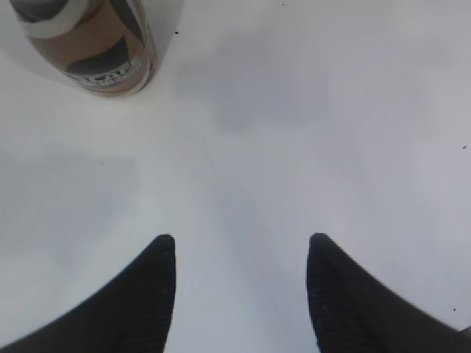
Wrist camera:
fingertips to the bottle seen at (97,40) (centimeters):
left 6, then up 7, then forward 7
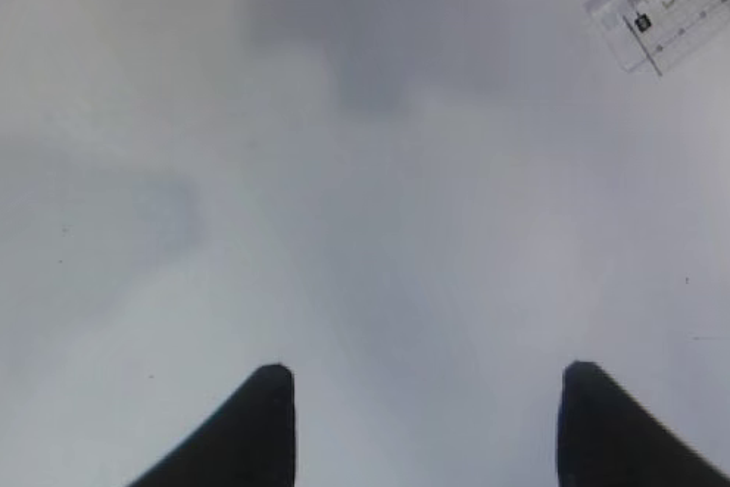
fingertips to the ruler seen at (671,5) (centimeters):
right 9, then up 5, then forward 18
